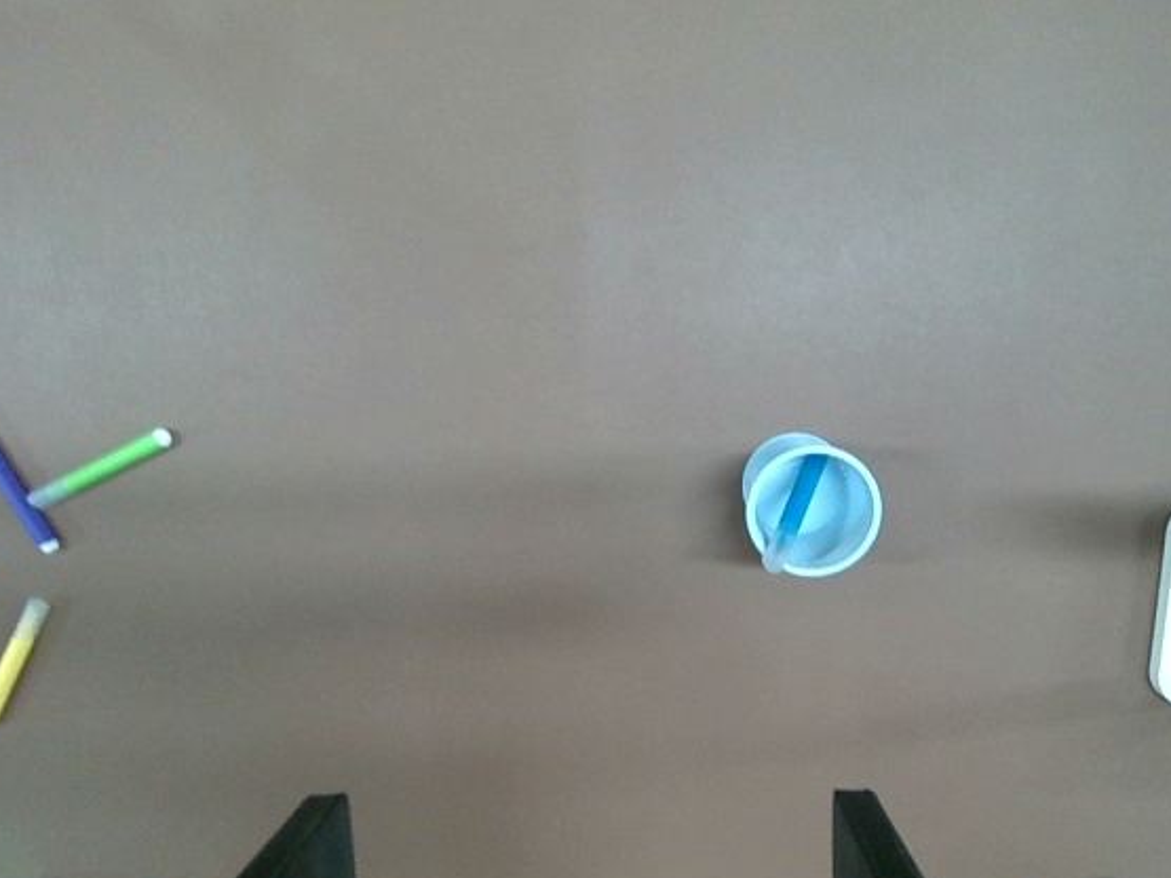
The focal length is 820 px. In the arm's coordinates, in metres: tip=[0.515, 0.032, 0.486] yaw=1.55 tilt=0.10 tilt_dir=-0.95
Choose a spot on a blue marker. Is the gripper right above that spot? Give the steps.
Blue marker: pixel (779, 545)
Where the gripper would land: (676, 474)
Offset right in the picture ~ 0.076 m
Offset up in the picture ~ -0.041 m
Picture right, in the arm's axes = (cos(yaw), sin(yaw)) = (cos(1.55), sin(1.55)) = (0.021, 1.000)
Picture up, in the arm's axes = (-sin(yaw), cos(yaw)) = (-1.000, 0.021)
Move = offset right * picture right + offset up * picture up = 0.076 * (0.021, 1.000) + (-0.041) * (-1.000, 0.021) = (0.043, 0.075) m
New position = tip + move = (0.515, 0.032) + (0.043, 0.075) = (0.558, 0.107) m
Length of the move = sqrt(0.043**2 + 0.075**2) = 0.086 m
Lined up (within 0.02 m)? 0.086 >= 0.02, so no
